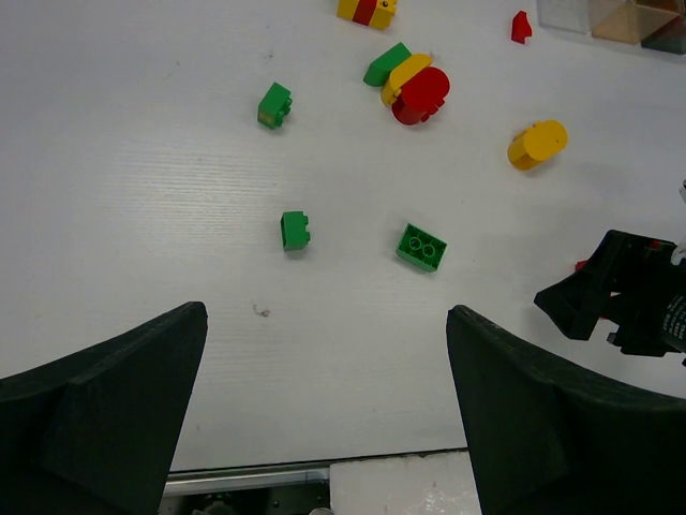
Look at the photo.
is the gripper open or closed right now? the gripper is open, with a wide gap between its two fingers.
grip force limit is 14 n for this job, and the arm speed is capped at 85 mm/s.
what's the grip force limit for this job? the grip force limit is 14 n.
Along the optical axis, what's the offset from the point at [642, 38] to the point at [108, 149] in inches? around -6.1 in
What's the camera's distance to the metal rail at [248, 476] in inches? around 14.8 in
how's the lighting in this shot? a bit dim, but clear enough
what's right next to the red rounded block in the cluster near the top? a yellow block
